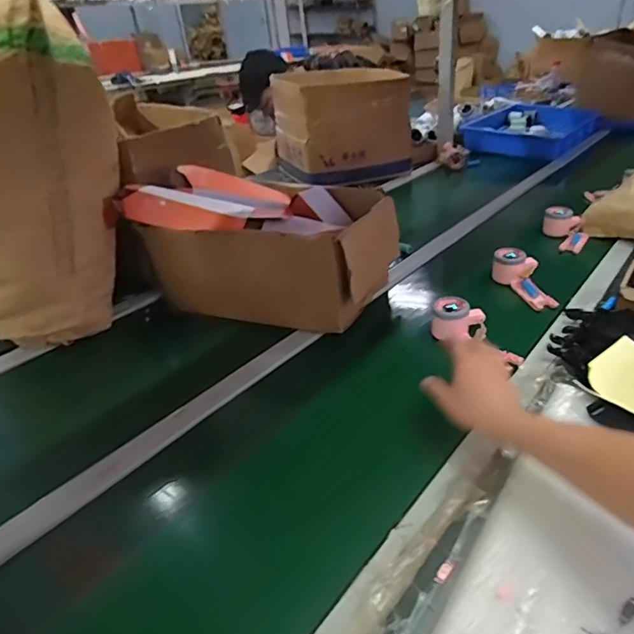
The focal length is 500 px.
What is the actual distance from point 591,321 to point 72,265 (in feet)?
2.606

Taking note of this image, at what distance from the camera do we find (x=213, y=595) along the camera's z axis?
61.7cm

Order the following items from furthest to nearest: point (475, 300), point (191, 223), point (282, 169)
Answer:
point (282, 169) → point (475, 300) → point (191, 223)

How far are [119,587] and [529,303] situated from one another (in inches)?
28.05

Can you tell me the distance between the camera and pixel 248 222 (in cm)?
86.0

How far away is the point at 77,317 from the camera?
841 millimetres

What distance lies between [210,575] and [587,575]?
1.474 ft

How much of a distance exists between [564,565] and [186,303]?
0.716 m

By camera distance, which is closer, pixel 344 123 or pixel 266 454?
pixel 266 454

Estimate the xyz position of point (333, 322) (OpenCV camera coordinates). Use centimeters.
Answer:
(2.9, 1.1, 78.1)

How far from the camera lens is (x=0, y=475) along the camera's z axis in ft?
2.605

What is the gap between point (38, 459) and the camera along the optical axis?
83.9cm

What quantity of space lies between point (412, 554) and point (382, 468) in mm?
312

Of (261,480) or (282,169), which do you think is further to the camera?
(282,169)

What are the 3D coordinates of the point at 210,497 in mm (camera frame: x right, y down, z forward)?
(-141, 247, 687)

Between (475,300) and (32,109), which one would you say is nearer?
(32,109)

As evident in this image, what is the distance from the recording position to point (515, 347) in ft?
2.703

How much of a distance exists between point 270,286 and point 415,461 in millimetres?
358

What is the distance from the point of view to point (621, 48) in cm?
196.0

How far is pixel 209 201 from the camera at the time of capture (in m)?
0.890

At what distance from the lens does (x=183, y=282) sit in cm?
87.9

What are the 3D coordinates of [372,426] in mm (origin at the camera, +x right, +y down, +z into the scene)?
(90, 174, 766)

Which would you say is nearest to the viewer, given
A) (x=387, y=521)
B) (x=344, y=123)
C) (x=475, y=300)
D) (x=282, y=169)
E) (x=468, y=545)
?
(x=468, y=545)
